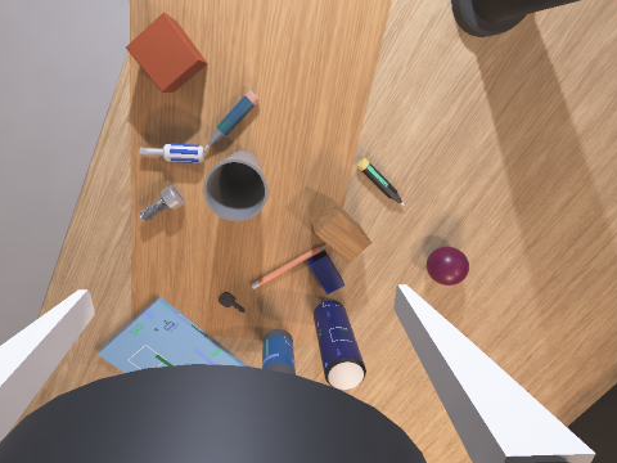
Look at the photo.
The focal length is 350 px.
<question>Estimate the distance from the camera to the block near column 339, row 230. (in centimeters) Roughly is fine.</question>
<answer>45 centimetres</answer>
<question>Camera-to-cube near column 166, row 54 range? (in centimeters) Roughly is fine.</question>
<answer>36 centimetres</answer>
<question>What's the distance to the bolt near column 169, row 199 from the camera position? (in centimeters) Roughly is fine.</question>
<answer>44 centimetres</answer>
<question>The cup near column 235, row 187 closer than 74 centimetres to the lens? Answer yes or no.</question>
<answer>yes</answer>
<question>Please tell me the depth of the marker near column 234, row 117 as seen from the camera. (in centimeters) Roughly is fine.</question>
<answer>42 centimetres</answer>
